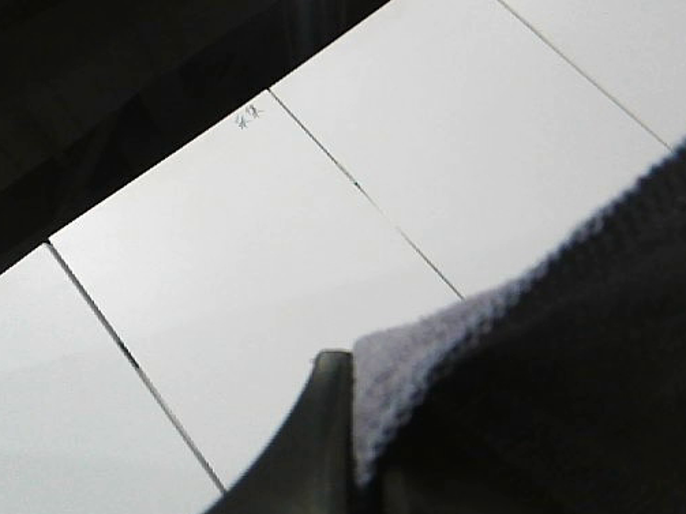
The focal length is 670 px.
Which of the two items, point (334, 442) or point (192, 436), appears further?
point (192, 436)

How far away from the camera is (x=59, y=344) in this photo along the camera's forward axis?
95.1 cm

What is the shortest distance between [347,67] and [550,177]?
1.213 feet

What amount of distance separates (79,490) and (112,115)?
2464 millimetres

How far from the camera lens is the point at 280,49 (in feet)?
11.399

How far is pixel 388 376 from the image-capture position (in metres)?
0.104

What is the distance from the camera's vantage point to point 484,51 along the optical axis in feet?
3.583

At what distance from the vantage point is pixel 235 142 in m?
1.049

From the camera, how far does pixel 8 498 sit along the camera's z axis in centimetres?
88.4

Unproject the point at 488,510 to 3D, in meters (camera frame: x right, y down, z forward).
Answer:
(0.015, 0.026, 0.072)

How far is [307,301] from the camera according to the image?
0.957m

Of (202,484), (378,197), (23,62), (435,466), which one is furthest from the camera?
(23,62)

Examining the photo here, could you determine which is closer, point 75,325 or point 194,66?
point 75,325

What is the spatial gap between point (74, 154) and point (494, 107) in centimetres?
250.6

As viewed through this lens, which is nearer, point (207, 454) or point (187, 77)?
point (207, 454)

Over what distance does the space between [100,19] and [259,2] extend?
747mm

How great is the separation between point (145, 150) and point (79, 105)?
40.4 cm

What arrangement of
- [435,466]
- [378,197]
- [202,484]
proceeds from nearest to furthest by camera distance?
1. [435,466]
2. [202,484]
3. [378,197]

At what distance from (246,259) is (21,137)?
2353 mm

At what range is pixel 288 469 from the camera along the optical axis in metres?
0.081

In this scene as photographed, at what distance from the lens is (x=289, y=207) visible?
1008 millimetres

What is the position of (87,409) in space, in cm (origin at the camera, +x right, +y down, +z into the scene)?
(-33.8, 20.2, 91.9)

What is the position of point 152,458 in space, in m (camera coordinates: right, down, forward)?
(-0.246, 0.259, 0.893)
